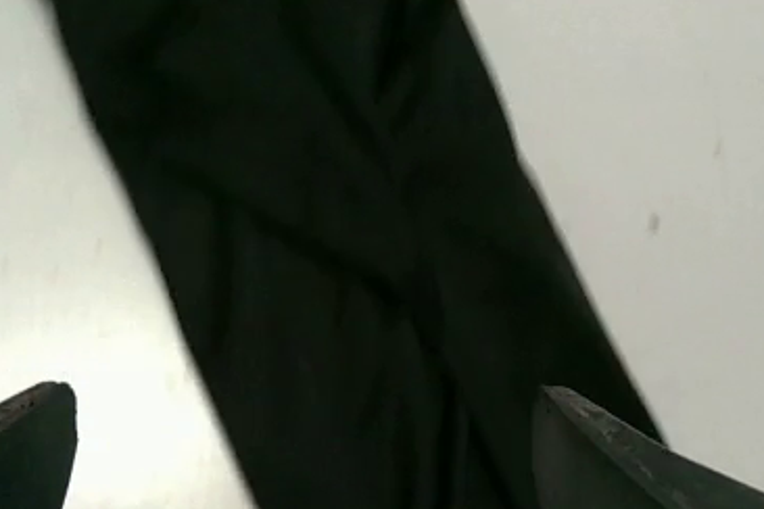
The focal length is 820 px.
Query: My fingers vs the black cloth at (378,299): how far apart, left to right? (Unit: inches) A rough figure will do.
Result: 1 in right
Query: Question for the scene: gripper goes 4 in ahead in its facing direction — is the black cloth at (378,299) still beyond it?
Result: yep
